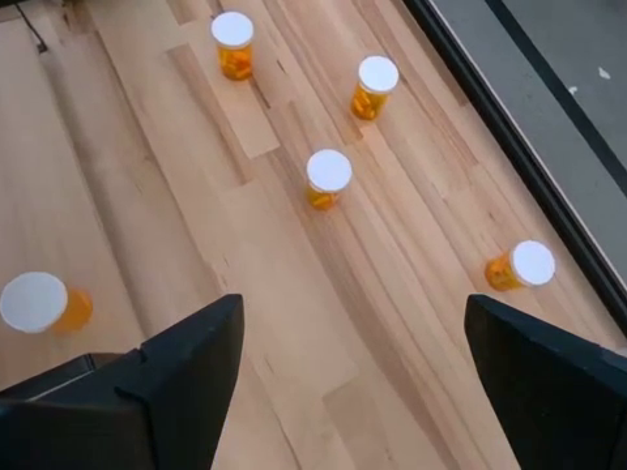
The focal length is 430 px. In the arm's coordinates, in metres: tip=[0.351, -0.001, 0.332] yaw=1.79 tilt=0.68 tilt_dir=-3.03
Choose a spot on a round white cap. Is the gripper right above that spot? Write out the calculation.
Round white cap: at (33, 295)
Going straight down, the gripper lands at: (303, 358)
Error right in the image ≈ -0.212 m
Error up in the image ≈ 0.041 m
Image right, in the arm's axes = (cos(yaw), sin(yaw)) = (cos(1.79), sin(1.79)) = (-0.217, 0.976)
Image up, in the arm's axes = (-sin(yaw), cos(yaw)) = (-0.976, -0.217)
Move = error right · image right + error up · image up = -0.212 · (-0.217, 0.976) + 0.041 · (-0.976, -0.217) = (0.006, -0.216) m
New position = tip + move = (0.351, -0.001) + (0.006, -0.216) = (0.357, -0.217) m
Distance to move = √(0.006² + (-0.216)²) = 0.216 m
Lined up (within 0.02 m)? 0.216 ≥ 0.02, so no
